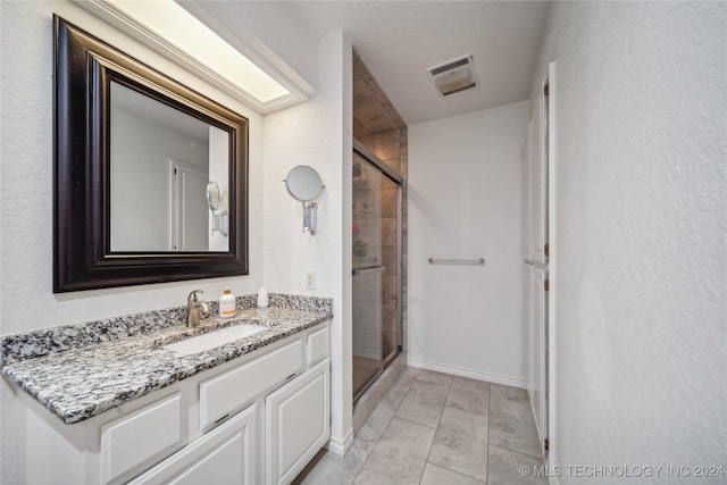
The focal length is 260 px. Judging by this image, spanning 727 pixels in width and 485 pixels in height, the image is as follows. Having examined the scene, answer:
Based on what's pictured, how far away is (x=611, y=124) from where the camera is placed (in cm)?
69

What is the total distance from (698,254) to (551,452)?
1.45 metres

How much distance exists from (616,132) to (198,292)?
1.73 m

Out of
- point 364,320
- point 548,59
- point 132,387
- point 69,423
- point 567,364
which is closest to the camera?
point 69,423

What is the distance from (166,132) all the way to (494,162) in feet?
8.07

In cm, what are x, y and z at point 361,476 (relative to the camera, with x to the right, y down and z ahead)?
(-1, 124, 137)

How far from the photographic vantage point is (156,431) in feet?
2.49

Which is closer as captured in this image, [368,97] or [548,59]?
[548,59]

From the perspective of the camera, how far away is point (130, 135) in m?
1.14

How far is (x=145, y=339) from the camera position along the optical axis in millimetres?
1084

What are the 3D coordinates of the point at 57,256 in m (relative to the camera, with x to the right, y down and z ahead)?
(-1.08, 0.05, 0.92)

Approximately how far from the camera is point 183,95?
133 cm

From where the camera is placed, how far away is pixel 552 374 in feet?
4.19

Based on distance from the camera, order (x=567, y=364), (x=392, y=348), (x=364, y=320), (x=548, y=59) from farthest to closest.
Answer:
(x=392, y=348) → (x=364, y=320) → (x=548, y=59) → (x=567, y=364)

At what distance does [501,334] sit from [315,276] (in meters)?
1.85

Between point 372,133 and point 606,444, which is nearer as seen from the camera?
point 606,444

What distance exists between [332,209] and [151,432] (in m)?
1.17

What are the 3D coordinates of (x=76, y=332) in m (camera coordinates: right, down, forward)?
(-1.06, 0.33, 0.96)

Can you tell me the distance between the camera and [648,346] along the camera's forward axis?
1.68 ft

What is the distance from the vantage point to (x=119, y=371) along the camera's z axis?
2.58 ft

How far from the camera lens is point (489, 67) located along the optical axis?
1881 millimetres

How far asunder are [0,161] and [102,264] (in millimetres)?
414

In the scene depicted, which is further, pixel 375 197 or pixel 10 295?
pixel 375 197
